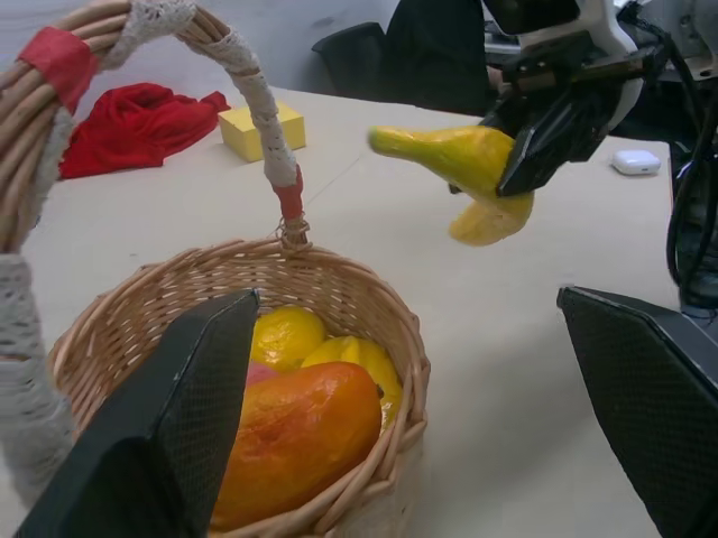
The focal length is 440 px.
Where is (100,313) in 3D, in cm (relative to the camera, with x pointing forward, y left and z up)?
(24.5, 14.3, -2.4)

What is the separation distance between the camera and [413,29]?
37.54 inches

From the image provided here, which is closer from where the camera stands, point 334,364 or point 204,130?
point 334,364

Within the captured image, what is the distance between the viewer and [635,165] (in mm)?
544

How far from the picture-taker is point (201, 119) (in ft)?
2.362

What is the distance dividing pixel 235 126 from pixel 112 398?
629 millimetres

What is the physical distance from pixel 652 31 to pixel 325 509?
0.268 meters

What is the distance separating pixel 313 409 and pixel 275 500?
38mm

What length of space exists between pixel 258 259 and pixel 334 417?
0.490ft

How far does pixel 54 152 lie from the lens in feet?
0.381

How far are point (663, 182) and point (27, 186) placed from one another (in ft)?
2.016

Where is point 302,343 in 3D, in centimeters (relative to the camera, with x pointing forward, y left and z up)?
(29.5, 3.7, -4.9)

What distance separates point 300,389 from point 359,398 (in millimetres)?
27

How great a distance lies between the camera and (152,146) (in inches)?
25.29

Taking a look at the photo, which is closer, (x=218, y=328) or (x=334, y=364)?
(x=218, y=328)

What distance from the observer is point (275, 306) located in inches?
12.82

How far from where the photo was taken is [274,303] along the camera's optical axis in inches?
12.78

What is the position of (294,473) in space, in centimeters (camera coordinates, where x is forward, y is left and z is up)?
(17.7, 2.6, -8.2)

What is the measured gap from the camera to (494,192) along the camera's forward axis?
0.192m

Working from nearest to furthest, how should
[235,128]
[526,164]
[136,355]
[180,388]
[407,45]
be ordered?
[180,388], [526,164], [136,355], [235,128], [407,45]

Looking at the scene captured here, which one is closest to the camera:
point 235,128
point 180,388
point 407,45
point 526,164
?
point 180,388

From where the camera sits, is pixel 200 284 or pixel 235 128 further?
pixel 235 128

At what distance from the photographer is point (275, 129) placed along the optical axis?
218 millimetres
